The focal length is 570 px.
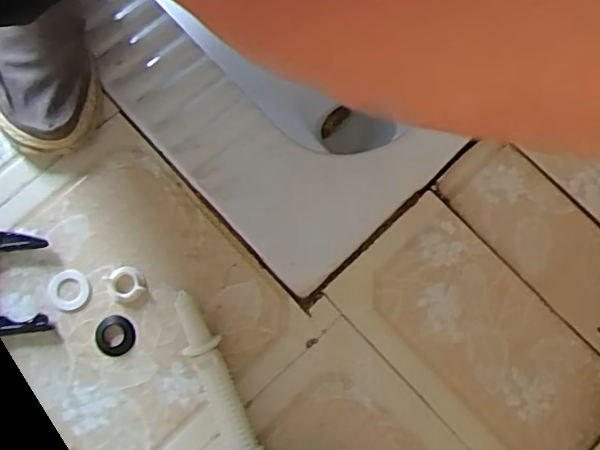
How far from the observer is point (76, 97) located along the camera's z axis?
21.89 inches

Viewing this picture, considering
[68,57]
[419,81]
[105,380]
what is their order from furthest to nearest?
[68,57] > [105,380] > [419,81]

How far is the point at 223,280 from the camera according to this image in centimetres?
54.0

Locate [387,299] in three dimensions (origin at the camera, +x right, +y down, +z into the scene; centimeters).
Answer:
(8.3, 7.1, 53.9)

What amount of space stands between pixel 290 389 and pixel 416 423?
118 mm

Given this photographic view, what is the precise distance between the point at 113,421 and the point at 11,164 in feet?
0.878

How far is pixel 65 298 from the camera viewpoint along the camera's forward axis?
0.521 m

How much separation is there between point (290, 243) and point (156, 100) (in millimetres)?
203

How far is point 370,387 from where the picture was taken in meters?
0.521

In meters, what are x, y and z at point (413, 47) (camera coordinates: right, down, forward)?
(0.039, -0.062, 0.198)

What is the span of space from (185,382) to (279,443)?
10.0 cm

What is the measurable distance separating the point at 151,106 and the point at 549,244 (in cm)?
42.4

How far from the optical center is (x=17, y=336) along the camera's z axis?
1.652 feet

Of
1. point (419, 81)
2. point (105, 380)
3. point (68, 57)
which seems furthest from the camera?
point (68, 57)

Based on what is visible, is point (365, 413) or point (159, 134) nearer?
point (365, 413)

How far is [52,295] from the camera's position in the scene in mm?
517

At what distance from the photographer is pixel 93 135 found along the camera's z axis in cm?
56.0

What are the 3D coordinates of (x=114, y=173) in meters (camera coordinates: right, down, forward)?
(-0.181, -0.050, 0.555)

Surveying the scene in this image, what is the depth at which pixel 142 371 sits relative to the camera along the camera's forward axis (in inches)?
20.14

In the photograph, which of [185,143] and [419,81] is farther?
[185,143]

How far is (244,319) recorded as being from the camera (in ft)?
1.754

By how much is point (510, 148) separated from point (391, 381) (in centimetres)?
26.2
